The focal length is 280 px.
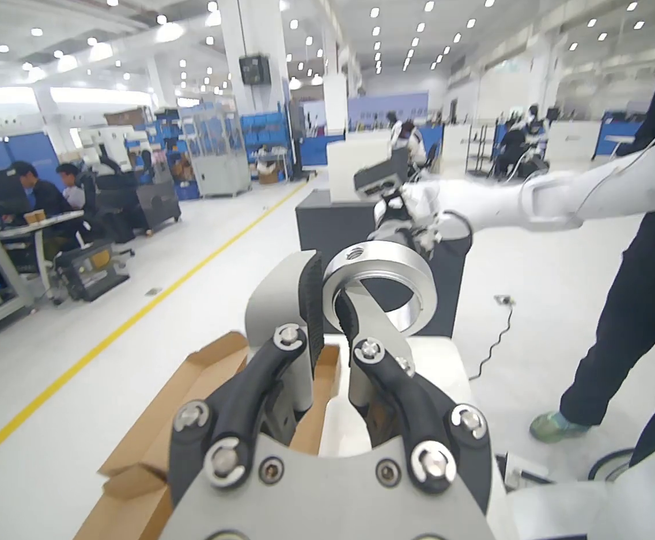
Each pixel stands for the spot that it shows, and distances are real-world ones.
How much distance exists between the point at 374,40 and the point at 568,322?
798.4cm

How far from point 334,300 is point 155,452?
2.091 ft

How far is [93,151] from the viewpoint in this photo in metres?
3.636

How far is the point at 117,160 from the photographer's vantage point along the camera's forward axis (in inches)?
150.98

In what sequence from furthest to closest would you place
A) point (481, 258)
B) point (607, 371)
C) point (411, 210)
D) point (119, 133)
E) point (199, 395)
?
point (119, 133)
point (481, 258)
point (607, 371)
point (199, 395)
point (411, 210)

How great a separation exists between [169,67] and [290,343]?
9.054 metres

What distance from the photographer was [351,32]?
6.851 meters

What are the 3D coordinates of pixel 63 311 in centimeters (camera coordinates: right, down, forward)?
(-235.1, 36.6, 232.8)

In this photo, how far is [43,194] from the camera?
2.379m

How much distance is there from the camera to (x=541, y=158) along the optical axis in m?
4.996

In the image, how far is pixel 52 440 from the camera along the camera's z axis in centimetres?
124.6

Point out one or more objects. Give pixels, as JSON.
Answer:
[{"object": "wide silver ring collar", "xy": [373, 283]}]

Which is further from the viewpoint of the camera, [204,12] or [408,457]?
[204,12]

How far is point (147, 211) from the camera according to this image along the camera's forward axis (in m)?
4.082

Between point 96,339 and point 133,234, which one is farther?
point 133,234

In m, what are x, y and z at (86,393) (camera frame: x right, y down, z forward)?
(-1.406, 0.717, 1.510)

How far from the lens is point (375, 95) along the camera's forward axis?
6915 millimetres

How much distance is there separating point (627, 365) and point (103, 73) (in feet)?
32.682
